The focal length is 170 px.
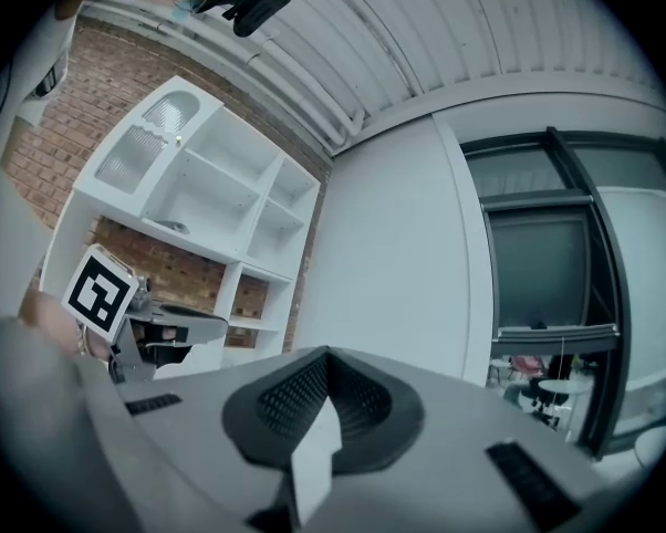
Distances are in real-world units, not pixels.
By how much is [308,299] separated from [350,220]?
2.030ft

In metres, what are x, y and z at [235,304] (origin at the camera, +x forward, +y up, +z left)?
(0.848, -0.213, 0.548)

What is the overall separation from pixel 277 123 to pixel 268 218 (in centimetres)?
89.5

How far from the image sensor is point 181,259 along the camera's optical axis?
0.652 metres

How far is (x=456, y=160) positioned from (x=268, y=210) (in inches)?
43.00

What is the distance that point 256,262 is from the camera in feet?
2.201

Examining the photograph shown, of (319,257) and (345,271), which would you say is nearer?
(345,271)

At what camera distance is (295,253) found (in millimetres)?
857

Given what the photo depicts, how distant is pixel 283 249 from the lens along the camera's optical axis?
0.935 metres

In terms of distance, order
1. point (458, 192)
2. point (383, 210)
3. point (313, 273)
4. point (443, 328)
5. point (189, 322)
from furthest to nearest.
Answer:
point (313, 273) > point (383, 210) > point (458, 192) > point (443, 328) > point (189, 322)

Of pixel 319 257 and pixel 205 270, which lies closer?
pixel 205 270

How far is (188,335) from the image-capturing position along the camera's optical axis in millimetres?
153

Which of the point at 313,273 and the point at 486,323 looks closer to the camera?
the point at 486,323

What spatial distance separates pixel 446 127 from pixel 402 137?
349 mm

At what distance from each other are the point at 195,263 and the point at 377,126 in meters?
1.642

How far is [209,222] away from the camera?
709mm

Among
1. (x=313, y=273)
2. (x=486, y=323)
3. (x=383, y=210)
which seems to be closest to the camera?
(x=486, y=323)

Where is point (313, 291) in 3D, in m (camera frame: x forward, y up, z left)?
(1.132, -0.171, 0.133)

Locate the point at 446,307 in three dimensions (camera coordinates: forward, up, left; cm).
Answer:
(60.2, -17.3, -47.0)

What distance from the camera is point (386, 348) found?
0.702m

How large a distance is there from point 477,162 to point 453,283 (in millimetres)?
1169

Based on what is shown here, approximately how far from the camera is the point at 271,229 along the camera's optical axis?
3.171 feet

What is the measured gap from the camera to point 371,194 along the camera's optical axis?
1.081m
